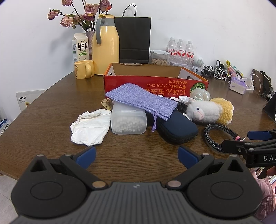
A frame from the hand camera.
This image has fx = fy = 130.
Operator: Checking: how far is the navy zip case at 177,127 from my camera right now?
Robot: 8.9 inches from the camera.
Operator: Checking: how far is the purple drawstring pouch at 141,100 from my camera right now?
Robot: 10.3 inches from the camera.
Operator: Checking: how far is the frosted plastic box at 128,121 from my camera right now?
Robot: 9.1 inches from the camera.
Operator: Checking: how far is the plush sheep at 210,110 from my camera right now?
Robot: 10.0 inches from the camera.
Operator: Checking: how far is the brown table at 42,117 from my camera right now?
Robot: 10.9 inches from the camera.
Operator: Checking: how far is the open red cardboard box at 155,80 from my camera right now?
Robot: 13.7 inches from the camera.
